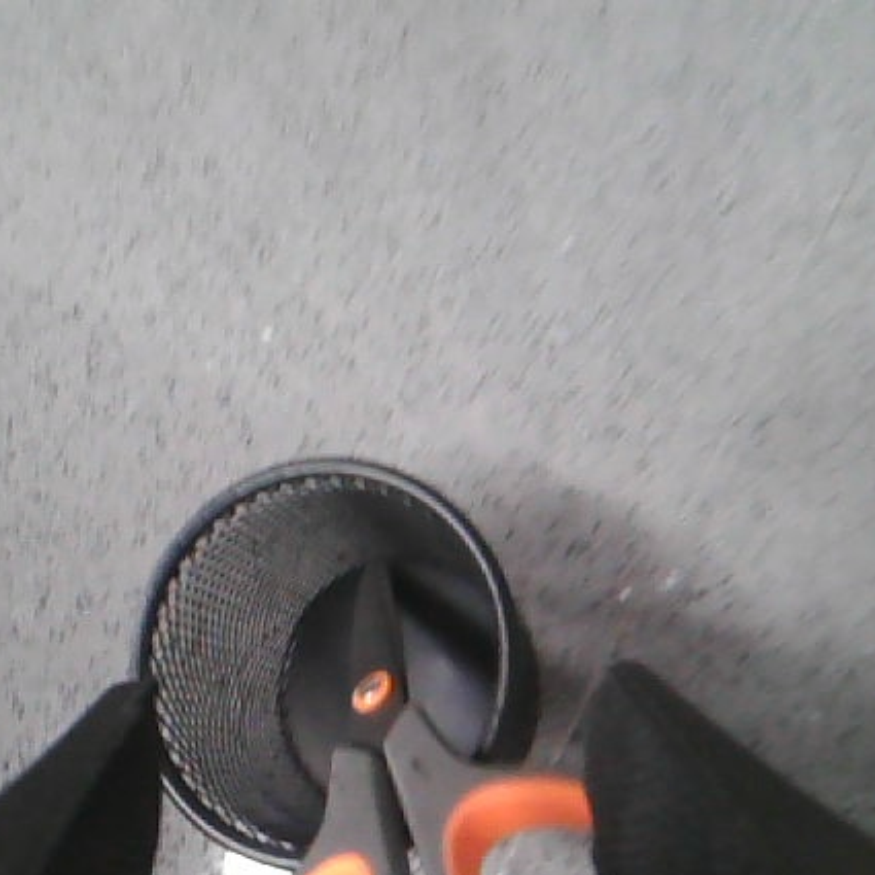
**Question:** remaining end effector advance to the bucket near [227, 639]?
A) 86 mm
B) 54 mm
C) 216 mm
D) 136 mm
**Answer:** D

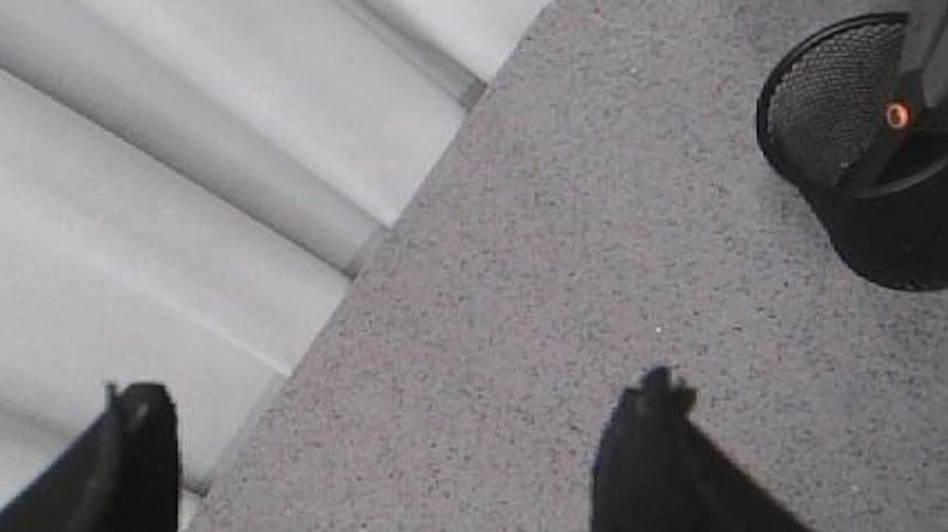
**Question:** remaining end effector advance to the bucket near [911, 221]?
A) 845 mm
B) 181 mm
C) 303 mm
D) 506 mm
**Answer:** C

